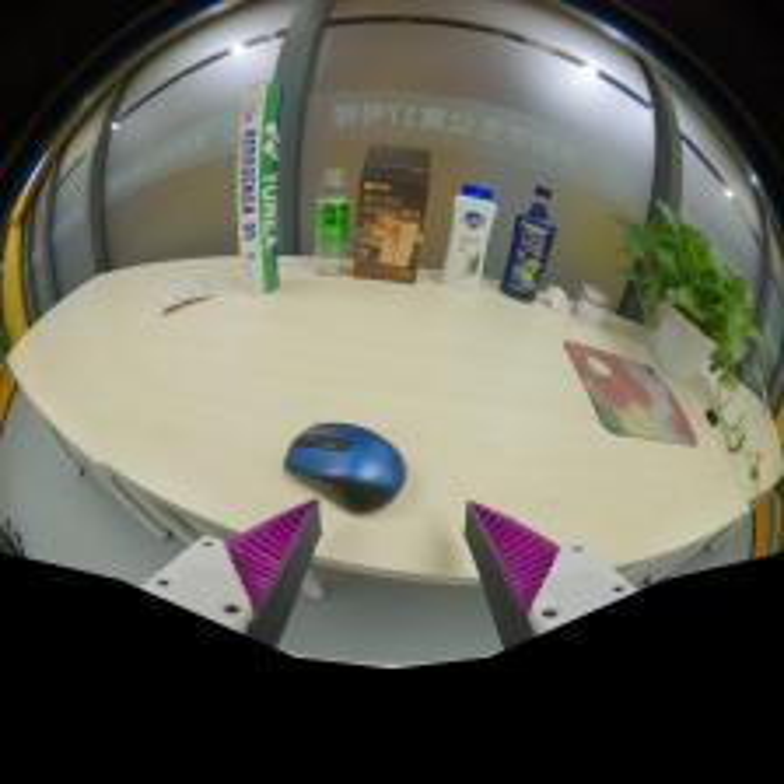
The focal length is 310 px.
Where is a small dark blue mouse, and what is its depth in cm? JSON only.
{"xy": [351, 467], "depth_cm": 20.2}
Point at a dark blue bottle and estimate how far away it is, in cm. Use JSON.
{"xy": [533, 236], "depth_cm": 46.0}
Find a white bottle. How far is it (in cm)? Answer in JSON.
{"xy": [470, 218], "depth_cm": 45.6}
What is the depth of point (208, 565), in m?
0.078
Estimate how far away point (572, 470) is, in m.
0.252
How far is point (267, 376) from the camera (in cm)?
31.2
